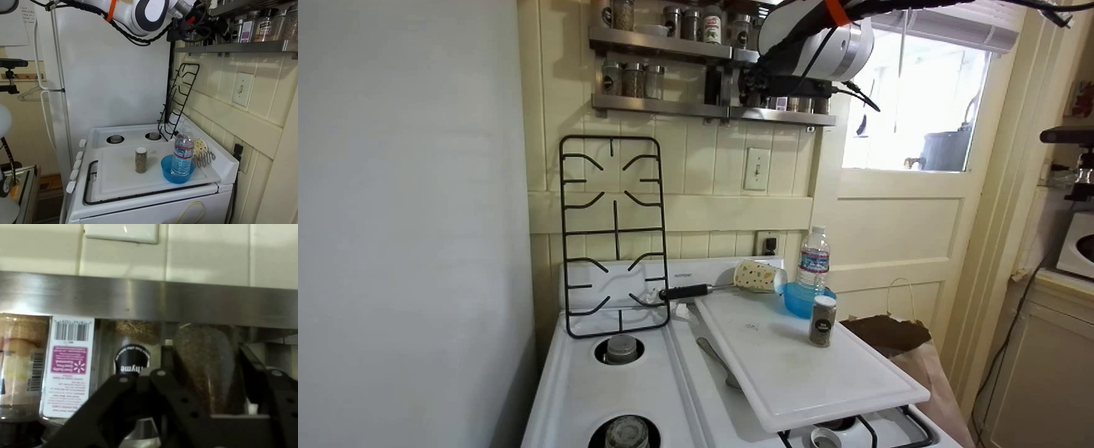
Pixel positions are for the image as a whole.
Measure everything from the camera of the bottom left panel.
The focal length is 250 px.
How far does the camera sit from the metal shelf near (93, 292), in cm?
around 14.3 cm

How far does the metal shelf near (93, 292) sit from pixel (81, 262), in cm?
around 10.4 cm

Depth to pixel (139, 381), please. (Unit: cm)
around 12.6 cm

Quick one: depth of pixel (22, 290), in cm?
around 14.3 cm

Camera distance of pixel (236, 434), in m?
around 0.085 m

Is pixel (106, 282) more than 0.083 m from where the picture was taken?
yes

